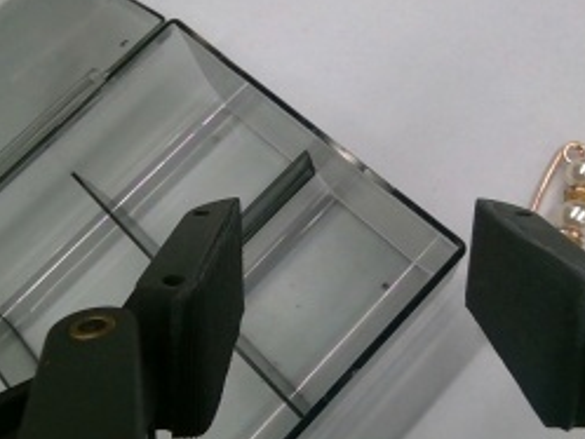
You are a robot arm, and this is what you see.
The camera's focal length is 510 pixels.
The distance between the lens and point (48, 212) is 208 mm.
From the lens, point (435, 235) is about 135 mm away.
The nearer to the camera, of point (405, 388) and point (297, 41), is point (405, 388).
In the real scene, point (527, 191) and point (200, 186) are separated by 121 mm, point to point.
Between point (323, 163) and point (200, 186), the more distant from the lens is point (200, 186).
